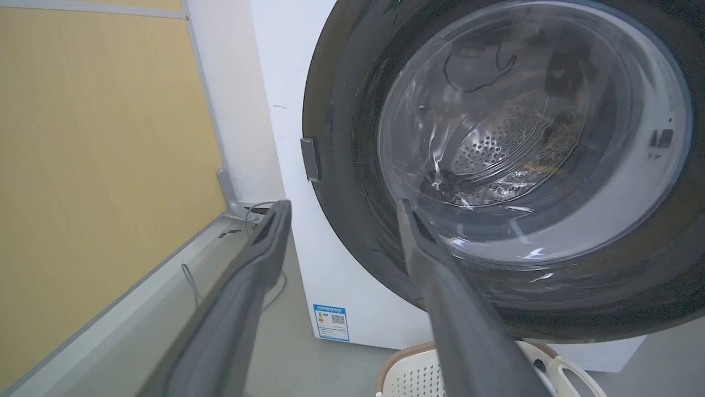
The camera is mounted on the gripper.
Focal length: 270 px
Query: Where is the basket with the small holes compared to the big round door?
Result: Below the round door
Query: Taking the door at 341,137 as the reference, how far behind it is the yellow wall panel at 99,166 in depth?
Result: 284 mm.
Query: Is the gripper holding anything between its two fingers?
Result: No, there is nothing held between the fingers.
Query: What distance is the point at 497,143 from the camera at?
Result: 384 mm.
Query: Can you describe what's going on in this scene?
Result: A white front-loading washing machine with a large dark-rimmed round door fills the right side, and a holed basket sits on the floor below it. A pale yellow panel stands on the left, with a thin cable on the floor beside it. Two dark gripper fingers reach in from the bottom of the view.
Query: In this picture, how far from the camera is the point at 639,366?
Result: 500 mm.
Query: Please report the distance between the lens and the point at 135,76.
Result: 712 mm.
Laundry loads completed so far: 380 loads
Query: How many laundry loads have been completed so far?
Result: So far, 380 loads have been completed.
